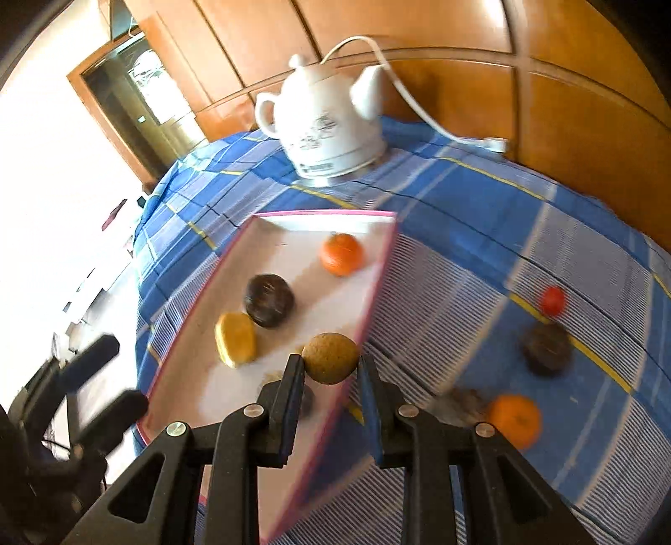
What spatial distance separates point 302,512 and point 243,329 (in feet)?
0.529

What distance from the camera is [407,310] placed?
206 mm

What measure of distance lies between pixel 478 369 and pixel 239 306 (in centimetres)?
23.6

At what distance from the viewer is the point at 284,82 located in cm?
26.7

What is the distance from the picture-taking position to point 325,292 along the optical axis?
0.239m

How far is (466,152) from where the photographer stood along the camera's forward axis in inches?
11.72

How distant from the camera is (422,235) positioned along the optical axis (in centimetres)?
24.0

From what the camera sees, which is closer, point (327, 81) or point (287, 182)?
point (327, 81)

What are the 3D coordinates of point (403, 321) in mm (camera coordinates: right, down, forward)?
(59, 23, 202)

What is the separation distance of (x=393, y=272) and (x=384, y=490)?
18.1 centimetres

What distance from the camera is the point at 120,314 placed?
148.9cm

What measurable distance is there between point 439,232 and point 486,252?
0.167ft

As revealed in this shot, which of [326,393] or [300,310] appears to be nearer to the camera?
[326,393]

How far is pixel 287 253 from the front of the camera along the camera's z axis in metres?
0.288

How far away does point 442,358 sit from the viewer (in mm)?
177

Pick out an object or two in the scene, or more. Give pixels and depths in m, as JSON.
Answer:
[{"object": "shallow white tray", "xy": [289, 221], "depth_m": 0.297}, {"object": "checked tablecloth", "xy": [482, 217], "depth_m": 0.230}, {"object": "orange mandarin", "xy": [342, 254], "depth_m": 0.219}, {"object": "dark brown round fruit", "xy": [268, 299], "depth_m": 0.222}]

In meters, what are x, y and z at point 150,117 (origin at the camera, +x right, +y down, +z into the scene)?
(-2.726, -2.668, 2.498)

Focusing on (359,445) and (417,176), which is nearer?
(359,445)
